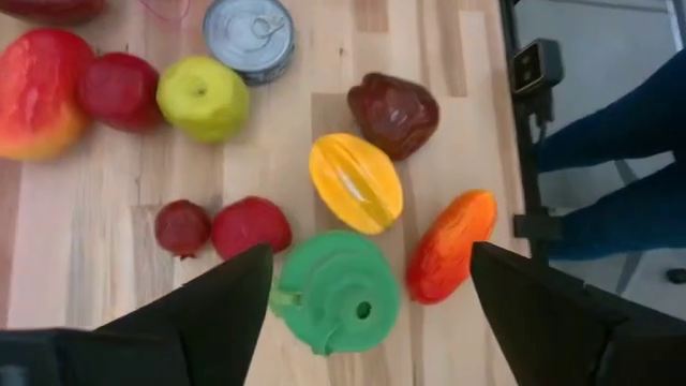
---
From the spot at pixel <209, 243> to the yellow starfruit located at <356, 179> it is 15 centimeters.
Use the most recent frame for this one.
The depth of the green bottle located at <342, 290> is 17 centimeters.
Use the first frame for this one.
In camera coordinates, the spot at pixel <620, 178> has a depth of 136 centimeters.
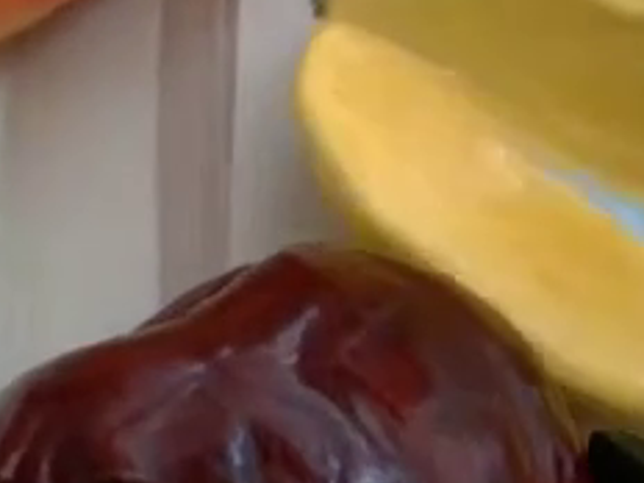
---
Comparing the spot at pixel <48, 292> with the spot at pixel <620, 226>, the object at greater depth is the spot at pixel <48, 292>.
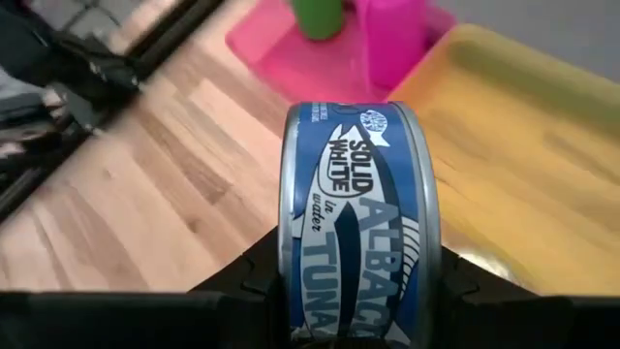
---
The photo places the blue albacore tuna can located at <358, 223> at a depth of 7 centimeters.
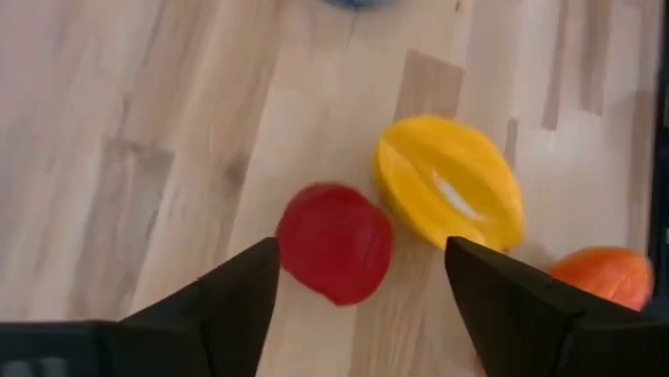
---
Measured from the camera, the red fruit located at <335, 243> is 16 centimeters away.
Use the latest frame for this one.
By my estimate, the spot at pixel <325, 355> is 21 centimeters from the camera.
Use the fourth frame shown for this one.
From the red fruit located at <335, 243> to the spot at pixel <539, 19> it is 26 centimeters.
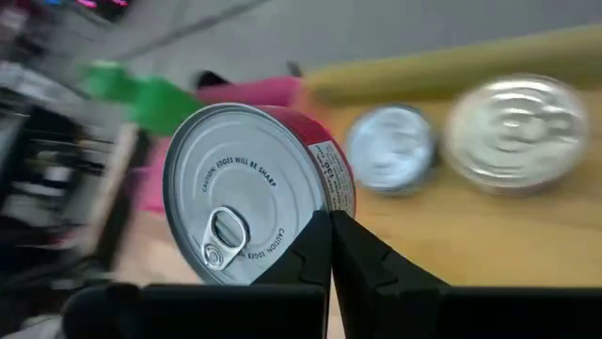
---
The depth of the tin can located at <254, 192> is 12 centimeters.
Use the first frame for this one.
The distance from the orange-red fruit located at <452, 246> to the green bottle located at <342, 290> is 18 centimeters.
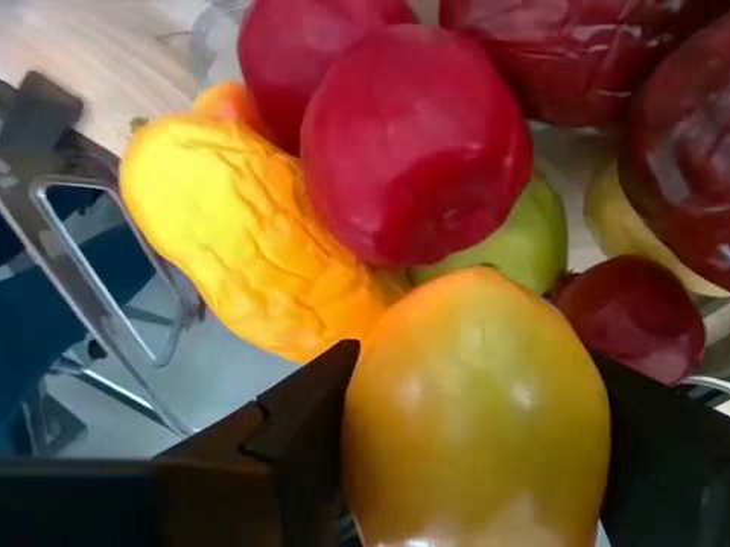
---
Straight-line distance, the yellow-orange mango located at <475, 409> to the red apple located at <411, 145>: 7 centimeters.
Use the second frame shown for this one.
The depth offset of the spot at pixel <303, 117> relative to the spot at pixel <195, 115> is -3 centimeters.
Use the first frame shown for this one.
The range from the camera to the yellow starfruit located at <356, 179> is 31 centimeters.
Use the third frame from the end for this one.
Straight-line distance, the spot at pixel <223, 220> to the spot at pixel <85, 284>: 8 centimeters.
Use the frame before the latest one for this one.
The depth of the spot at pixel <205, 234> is 14 centimeters.
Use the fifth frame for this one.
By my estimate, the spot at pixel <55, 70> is 412 centimeters from the camera.
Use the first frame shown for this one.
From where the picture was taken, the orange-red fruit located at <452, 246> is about 32 centimeters away.
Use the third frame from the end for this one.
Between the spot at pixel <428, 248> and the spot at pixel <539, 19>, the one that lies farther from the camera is the spot at pixel <539, 19>.
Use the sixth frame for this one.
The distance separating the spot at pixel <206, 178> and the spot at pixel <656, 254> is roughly 14 centimeters.
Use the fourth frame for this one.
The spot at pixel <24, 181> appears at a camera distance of 18 centimeters.
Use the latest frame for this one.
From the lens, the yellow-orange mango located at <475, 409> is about 7 centimeters away.
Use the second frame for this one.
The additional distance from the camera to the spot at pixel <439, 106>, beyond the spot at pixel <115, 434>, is 4 centimeters.
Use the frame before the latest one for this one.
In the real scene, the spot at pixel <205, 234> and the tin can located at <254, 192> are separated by 3 centimeters, point to point.
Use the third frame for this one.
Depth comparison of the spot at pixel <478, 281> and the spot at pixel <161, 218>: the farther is the spot at pixel <161, 218>.
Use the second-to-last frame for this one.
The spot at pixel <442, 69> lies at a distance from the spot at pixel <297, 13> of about 204 centimeters.
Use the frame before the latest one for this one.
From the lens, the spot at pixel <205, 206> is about 14 centimeters away.
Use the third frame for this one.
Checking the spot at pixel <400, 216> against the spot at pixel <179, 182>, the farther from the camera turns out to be the spot at pixel <179, 182>.
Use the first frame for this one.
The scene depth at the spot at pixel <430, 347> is 35 centimeters.
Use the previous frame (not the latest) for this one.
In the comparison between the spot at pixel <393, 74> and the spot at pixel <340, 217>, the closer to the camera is the spot at pixel <340, 217>.
